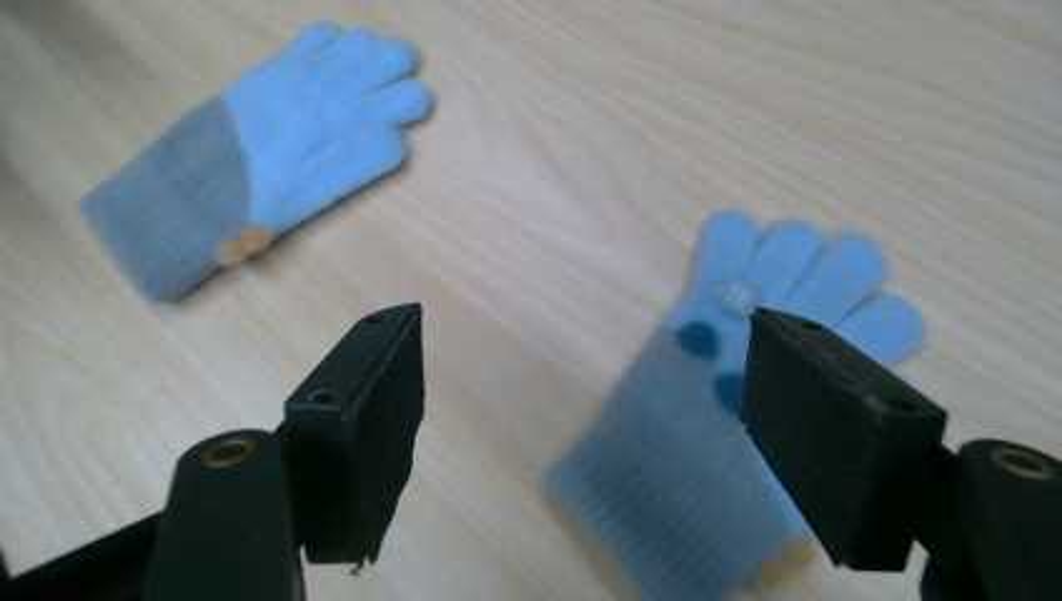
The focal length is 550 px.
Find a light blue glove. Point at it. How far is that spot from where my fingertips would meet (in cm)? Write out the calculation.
Where the fingertips would meet: pixel (573, 332), depth ≈ 11.2 cm
Light blue glove: pixel (286, 143), depth ≈ 20.8 cm
Ahead = object depth − fingertip depth = 20.8 − 11.2 = 9.6 cm
Right of the fingertips ≈ -10.2 cm
Down from the fingertips ≈ -6.6 cm
Total distance = √(ahead² + right² + down²) = √(9.6² + (-10.2)² + (-6.6)²) = 15.5 cm
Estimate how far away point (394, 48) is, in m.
0.23
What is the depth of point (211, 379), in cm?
18.6
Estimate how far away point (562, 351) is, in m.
0.18
